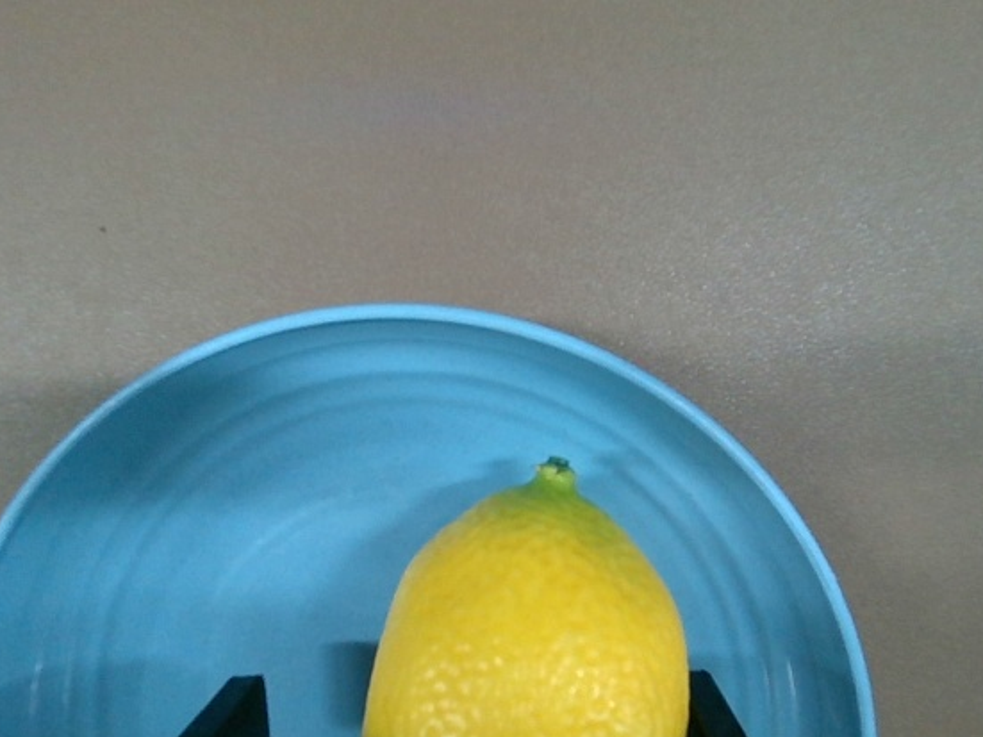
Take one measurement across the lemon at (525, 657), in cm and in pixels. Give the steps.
True span ≈ 5.3 cm
Opposite edges: (377, 657), (685, 657)
Span in the image = 685 − 377 = 308 px
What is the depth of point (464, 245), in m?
0.161
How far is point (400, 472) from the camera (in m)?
0.156
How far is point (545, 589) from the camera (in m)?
0.112
